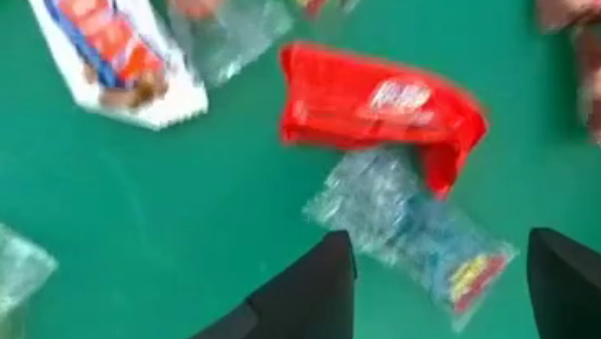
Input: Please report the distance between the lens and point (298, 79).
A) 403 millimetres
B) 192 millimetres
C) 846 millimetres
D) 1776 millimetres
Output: B)
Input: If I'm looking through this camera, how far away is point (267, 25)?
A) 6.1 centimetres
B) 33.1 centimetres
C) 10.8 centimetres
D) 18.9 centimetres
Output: D)
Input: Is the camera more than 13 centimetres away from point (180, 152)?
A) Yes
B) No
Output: A)
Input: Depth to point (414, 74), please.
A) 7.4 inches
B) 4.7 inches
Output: A)
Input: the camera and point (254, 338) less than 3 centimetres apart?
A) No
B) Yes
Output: A)
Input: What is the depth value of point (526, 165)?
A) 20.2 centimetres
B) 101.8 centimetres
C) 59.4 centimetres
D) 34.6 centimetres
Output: A)
